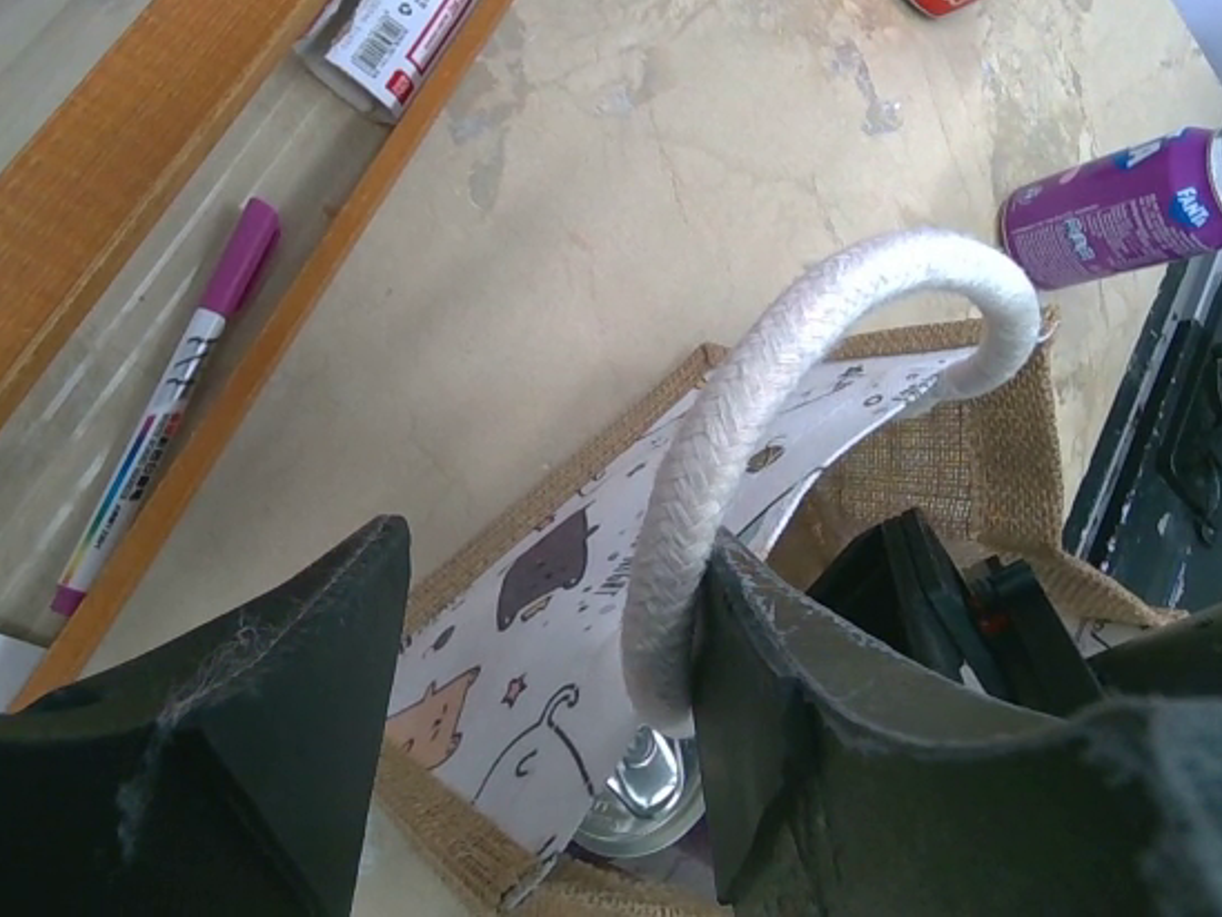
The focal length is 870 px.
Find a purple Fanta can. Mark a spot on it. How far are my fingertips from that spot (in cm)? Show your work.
Where the fingertips would meet: pixel (544, 536), depth ≈ 14.8 cm
Purple Fanta can: pixel (1167, 199), depth ≈ 42.6 cm
Forward = object depth - fingertip depth = 42.6 - 14.8 = 27.8 cm
Right of the fingertips ≈ 29.4 cm
Down from the fingertips ≈ -12.0 cm
Distance = sqrt(forward^2 + right^2 + down^2) = sqrt(27.8^2 + 29.4^2 + (-12.0)^2) = 42.2 cm
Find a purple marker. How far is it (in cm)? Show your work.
Location: (257, 232)
Opposite edges: (65, 614), (268, 207)
Apparent size = sqrt((268 - 65)^2 + (614 - 207)^2) = 455 px
Actual size ≈ 14.0 cm
Depth = focal length * actual size / apparent size = 870 * 14.0 / 455 = 26.8 cm
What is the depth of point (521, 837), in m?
0.168
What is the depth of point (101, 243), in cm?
13.3
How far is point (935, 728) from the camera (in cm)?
6.3
